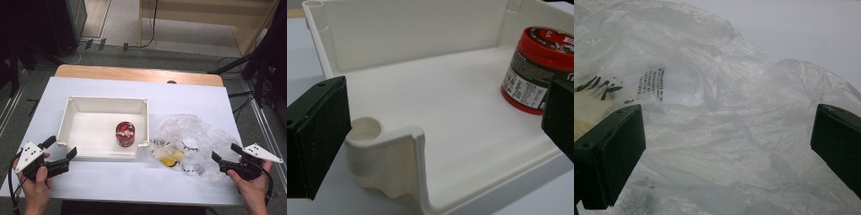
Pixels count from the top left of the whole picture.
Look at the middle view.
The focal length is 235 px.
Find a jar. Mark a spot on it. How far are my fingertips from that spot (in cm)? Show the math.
Where the fingertips would meet: at (443, 98), depth ~ 11.2 cm
Jar: at (543, 69), depth ~ 21.9 cm
Forward = object depth - fingertip depth = 21.9 - 11.2 = 10.7 cm
Right of the fingertips ~ 10.3 cm
Down from the fingertips ~ -2.1 cm
Distance = sqrt(forward**2 + right**2 + down**2) = sqrt(10.7**2 + 10.3**2 + (-2.1)**2) = 15.0 cm
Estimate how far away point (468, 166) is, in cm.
19.3
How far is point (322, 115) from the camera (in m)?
0.077
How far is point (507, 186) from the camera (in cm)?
18.3
